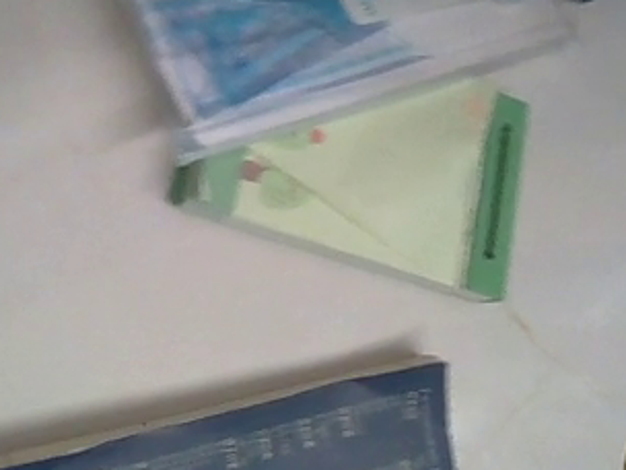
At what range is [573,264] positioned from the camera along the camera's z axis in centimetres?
38.9

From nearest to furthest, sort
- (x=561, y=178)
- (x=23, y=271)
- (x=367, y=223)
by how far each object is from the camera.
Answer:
(x=23, y=271), (x=367, y=223), (x=561, y=178)

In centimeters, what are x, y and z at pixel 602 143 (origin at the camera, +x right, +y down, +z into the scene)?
(14.2, -4.6, 40.7)

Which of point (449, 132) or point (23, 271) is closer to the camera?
point (23, 271)

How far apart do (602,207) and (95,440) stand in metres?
0.26

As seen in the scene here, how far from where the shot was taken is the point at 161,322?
302 millimetres

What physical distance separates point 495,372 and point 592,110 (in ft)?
0.46

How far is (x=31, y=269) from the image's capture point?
28.3cm

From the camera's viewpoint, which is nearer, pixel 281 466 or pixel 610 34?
pixel 281 466

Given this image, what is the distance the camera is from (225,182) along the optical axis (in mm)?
300

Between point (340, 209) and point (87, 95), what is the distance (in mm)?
108

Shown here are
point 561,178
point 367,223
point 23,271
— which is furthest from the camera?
point 561,178

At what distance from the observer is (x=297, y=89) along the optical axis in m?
0.31

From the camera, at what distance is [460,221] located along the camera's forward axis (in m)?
0.35

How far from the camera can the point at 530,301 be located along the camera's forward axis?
1.234ft

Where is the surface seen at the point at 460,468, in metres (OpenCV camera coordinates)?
(0.060, 0.095, 0.350)

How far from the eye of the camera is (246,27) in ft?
1.01

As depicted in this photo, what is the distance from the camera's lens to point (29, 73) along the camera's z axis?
0.951ft

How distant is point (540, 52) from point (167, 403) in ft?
0.79

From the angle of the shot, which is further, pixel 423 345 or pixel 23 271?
pixel 423 345

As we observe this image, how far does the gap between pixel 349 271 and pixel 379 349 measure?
1.34 inches

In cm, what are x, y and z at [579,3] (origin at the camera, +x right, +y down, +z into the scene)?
(13.6, -11.8, 41.1)

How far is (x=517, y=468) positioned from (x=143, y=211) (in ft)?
0.64
